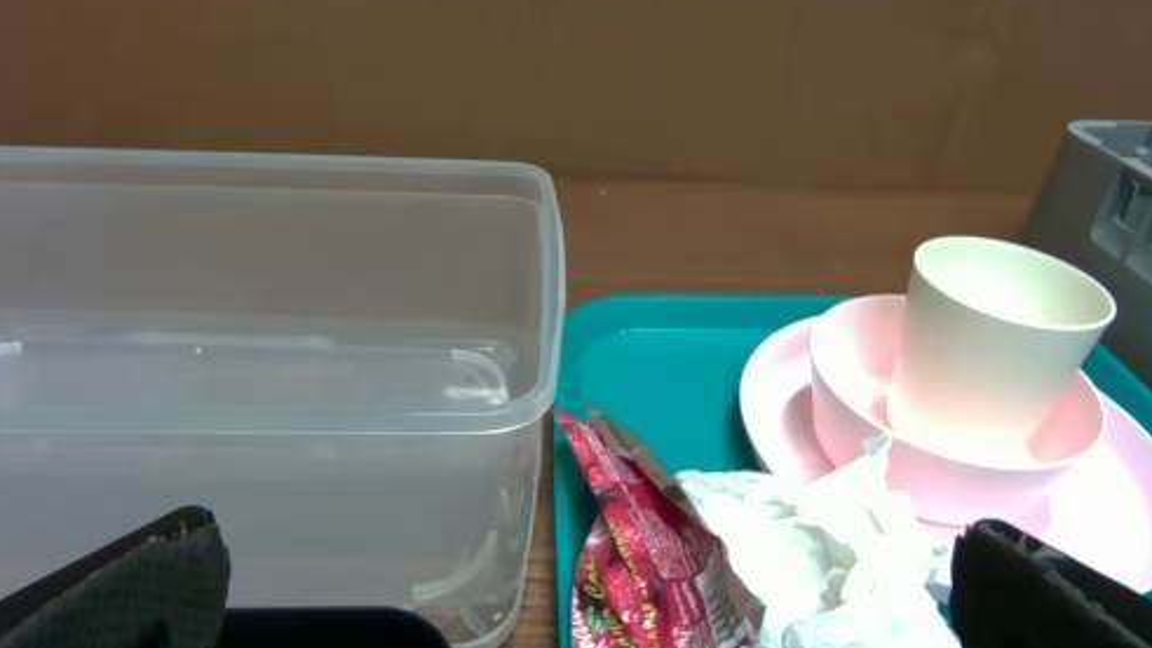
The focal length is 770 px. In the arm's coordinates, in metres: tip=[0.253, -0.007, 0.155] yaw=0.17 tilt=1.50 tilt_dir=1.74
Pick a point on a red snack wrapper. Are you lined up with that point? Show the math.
Red snack wrapper: pixel (639, 548)
Going straight down, the gripper lands: below the image
Gap right in the image ≈ 0.025 m
Gap up in the image ≈ 0.110 m
Image right, in the arm's axes = (cos(yaw), sin(yaw)) = (cos(0.17), sin(0.17)) = (0.986, 0.169)
Image up, in the arm's axes = (-sin(yaw), cos(yaw)) = (-0.169, 0.986)
Move = gap right · image right + gap up · image up = 0.025 · (0.986, 0.169) + 0.110 · (-0.169, 0.986) = (0.006, 0.113) m
Target = tip + move = (0.253, -0.007) + (0.006, 0.113) = (0.259, 0.106) m
Length of the move = √(0.006² + 0.113²) = 0.113 m
Lined up (within 0.02 m)? 0.113 ≥ 0.02, so no
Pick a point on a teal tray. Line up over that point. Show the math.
Teal tray: pixel (660, 365)
Going straight down, the gripper lands: below the image
Gap right in the image ≈ 0.047 m
Gap up in the image ≈ 0.261 m
Image right, in the arm's axes = (cos(yaw), sin(yaw)) = (cos(0.17), sin(0.17)) = (0.986, 0.169)
Image up, in the arm's axes = (-sin(yaw), cos(yaw)) = (-0.169, 0.986)
Move = gap right · image right + gap up · image up = 0.047 · (0.986, 0.169) + 0.261 · (-0.169, 0.986) = (0.002, 0.265) m
Target = tip + move = (0.253, -0.007) + (0.002, 0.265) = (0.255, 0.258) m
Length of the move = √(0.002² + 0.265²) = 0.265 m
Lined up before moving (within 0.02 m)? 0.265 ≥ 0.02, so no
